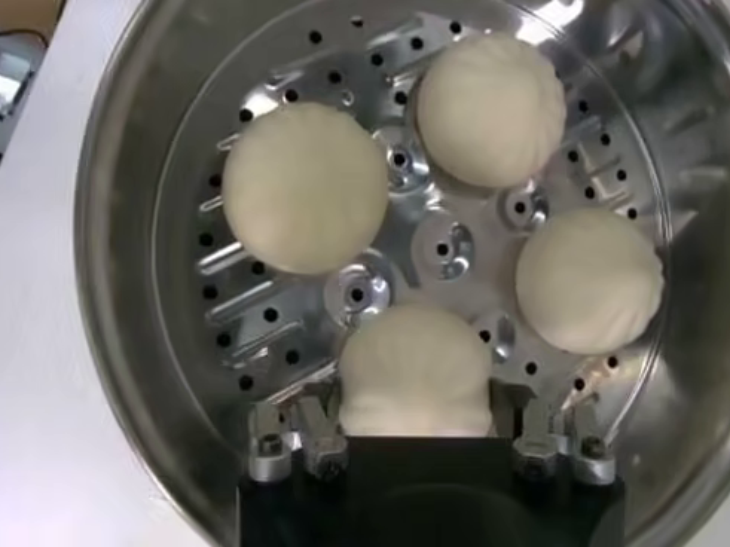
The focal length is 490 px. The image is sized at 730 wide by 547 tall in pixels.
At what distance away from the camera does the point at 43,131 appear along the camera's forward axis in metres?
0.370

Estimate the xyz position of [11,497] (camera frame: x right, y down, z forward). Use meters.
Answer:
(-0.247, 0.157, 0.352)

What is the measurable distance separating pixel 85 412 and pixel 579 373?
33.9 cm

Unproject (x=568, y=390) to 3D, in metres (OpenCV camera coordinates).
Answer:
(0.114, 0.065, 0.266)

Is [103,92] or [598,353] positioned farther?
[598,353]

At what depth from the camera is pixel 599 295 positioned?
222 mm

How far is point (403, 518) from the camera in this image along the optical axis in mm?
124

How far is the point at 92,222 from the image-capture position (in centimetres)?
16.9

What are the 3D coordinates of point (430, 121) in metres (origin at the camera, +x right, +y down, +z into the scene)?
(0.032, -0.075, 0.237)

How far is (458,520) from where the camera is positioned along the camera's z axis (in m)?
0.122

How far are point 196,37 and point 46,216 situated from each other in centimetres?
23.8

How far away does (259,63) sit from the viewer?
24.2 centimetres

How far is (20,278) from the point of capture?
0.361 m

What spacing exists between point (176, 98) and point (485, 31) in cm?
16.2

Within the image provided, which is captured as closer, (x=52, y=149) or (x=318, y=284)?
(x=318, y=284)

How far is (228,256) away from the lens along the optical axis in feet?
0.778

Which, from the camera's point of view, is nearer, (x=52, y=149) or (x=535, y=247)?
(x=535, y=247)

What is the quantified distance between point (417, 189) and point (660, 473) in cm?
17.1

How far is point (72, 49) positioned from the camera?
14.81 inches

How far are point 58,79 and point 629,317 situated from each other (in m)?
0.418

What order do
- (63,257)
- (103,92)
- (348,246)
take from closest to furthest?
(103,92) → (348,246) → (63,257)

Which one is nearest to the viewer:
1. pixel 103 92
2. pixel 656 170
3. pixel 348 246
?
pixel 103 92

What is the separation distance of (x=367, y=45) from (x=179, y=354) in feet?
0.587
